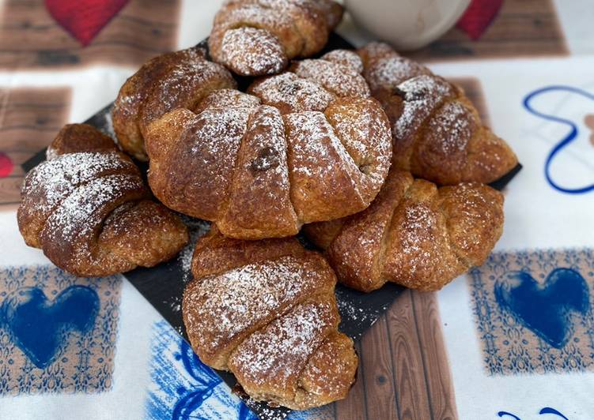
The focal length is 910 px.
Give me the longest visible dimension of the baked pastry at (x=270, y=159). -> Approx. 115 millimetres
